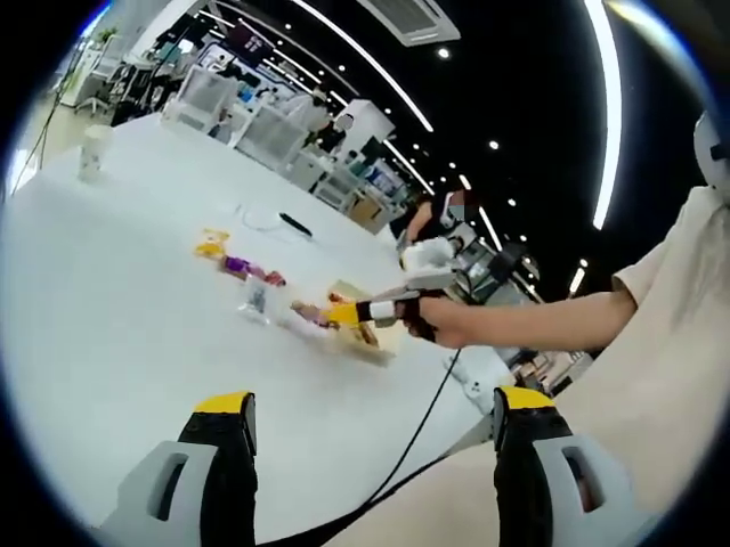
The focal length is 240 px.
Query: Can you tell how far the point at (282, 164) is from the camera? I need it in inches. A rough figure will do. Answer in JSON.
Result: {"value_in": 63}
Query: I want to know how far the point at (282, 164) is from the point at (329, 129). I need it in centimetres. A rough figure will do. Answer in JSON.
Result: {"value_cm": 257}
